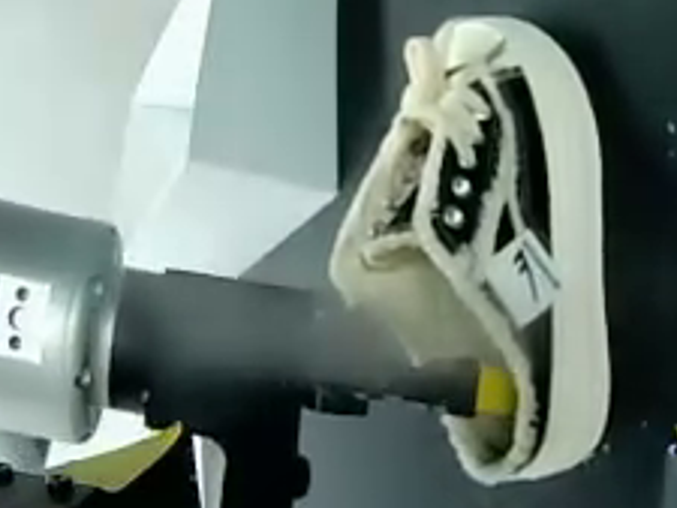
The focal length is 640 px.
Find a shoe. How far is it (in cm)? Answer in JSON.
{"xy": [473, 226], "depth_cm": 28.9}
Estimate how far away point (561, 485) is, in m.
0.305
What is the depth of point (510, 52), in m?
0.329
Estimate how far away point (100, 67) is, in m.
1.684
